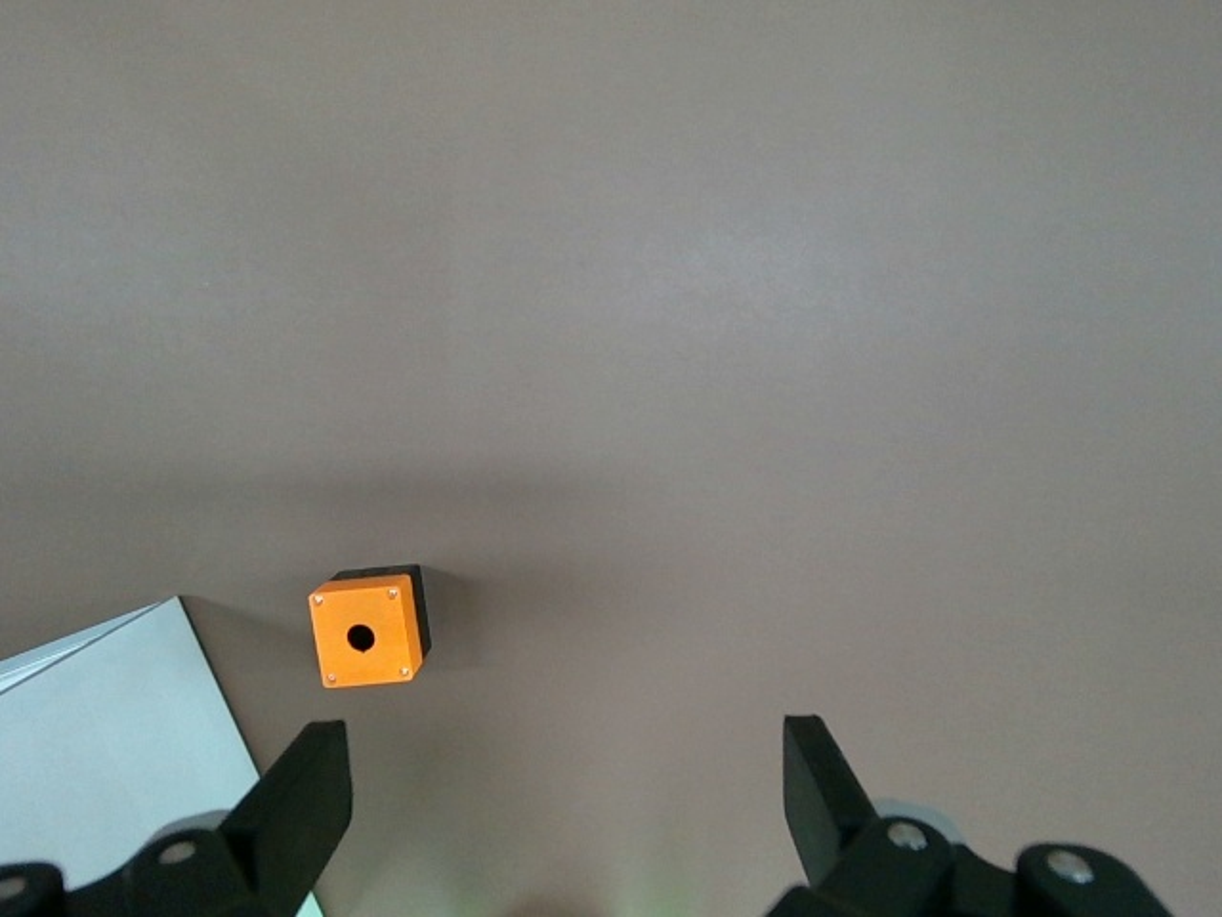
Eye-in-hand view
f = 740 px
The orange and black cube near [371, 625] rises 6.3 cm from the work surface.
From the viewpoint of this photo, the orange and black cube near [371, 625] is 56.7 cm away.
